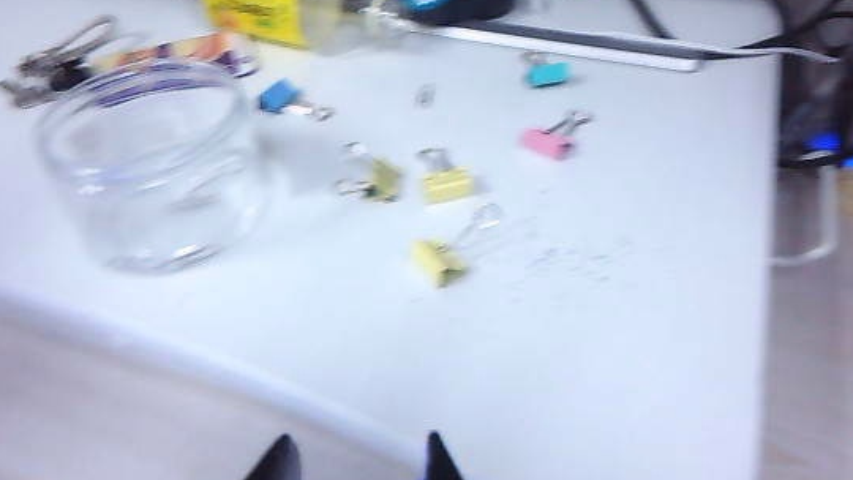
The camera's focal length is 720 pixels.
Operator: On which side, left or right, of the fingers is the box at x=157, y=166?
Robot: left
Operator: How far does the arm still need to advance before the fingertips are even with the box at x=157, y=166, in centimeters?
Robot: 23.5
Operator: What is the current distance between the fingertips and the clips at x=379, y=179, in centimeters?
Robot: 30.4
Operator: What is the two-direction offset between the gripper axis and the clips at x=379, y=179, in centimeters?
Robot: 2.6 to the left, 13.4 down
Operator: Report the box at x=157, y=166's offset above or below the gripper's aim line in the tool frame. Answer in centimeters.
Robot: 10.4 down
